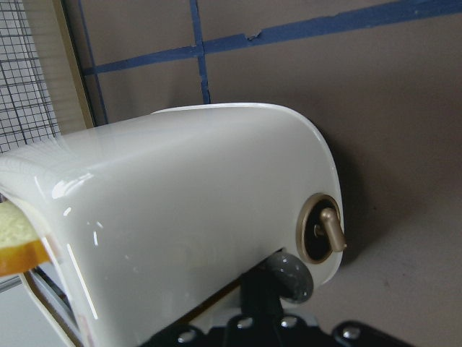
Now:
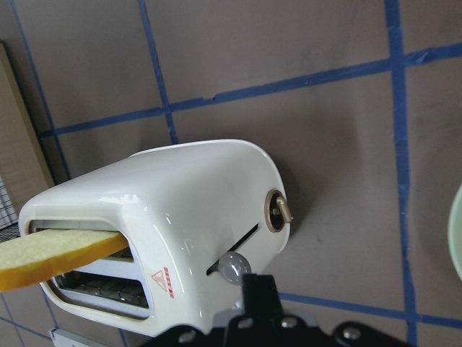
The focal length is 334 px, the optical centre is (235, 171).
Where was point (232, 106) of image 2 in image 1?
[284, 50]
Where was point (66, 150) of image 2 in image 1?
[104, 92]
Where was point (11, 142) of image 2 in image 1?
[59, 77]
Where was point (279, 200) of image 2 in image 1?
[325, 214]
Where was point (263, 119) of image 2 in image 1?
[328, 76]
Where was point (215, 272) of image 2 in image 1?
hidden
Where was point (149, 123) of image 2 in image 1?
[180, 68]
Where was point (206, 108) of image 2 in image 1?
[247, 51]
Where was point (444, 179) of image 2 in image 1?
out of view
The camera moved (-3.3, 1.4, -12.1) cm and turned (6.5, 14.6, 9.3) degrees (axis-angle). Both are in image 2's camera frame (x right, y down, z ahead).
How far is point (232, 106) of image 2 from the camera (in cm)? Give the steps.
Match in image 1: (284, 50)
Lens distortion: small
Corrected for the turn = (284, 50) rotated by (-6.5, -14.6, -9.3) degrees = (182, 92)
Parallax in x = 182 - 232 = -50 px
Pixels from centre = 182 - 235 = -53 px
Depth = (focal length * move right - pixels from centre * move ahead) / parallax = (334 * (-3.3) - (-53) * (-12.1)) / (-50) = (-1102.2 - 641.3) / (-50) = -1743.5 / (-50) = 34.9 cm
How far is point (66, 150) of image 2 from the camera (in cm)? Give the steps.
Match in image 1: (104, 92)
Lens distortion: small
Corrected for the turn = (104, 92) rotated by (-6.5, -14.6, -9.3) degrees = (-14, 155)
Parallax in x = -14 - 66 = -80 px
Pixels from centre = -14 - 235 = -249 px
Depth = (focal length * move right - pixels from centre * move ahead) / parallax = (334 * (-3.3) - (-249) * (-12.1)) / (-80) = (-1102.2 - 3012.9) / (-80) = -4115.1 / (-80) = 51.4 cm
